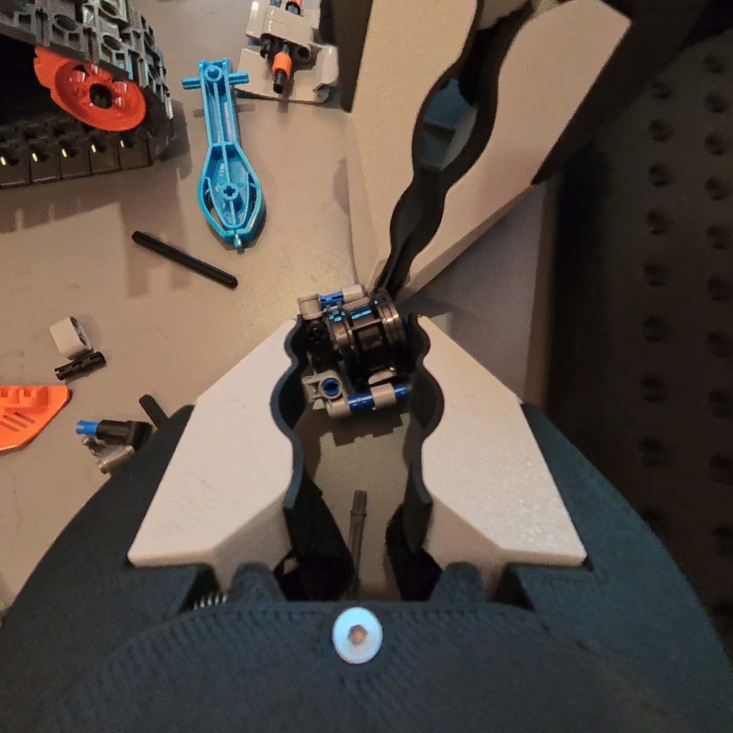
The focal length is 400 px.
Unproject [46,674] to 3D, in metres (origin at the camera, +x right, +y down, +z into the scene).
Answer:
(-0.040, 0.038, 0.049)

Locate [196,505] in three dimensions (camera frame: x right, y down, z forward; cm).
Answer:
(-3.0, 2.4, 6.9)

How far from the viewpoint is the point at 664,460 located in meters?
0.130

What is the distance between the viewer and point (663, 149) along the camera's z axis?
0.159 meters

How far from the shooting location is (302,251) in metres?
0.166

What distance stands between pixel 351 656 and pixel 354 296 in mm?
108

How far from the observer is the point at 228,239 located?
16.0 centimetres

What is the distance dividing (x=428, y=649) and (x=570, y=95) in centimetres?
12.9

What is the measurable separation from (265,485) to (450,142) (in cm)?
17.3

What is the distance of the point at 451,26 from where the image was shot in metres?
0.097

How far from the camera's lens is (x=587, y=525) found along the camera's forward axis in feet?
0.220

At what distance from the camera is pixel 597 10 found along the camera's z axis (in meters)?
0.095

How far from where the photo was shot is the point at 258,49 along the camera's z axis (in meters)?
0.188

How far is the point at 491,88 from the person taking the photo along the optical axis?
108 mm

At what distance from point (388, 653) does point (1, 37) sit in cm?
25.3

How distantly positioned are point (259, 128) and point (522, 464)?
18.1cm

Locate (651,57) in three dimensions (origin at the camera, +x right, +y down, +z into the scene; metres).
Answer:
(0.072, -0.078, 0.100)

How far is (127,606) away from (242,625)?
0.019 meters
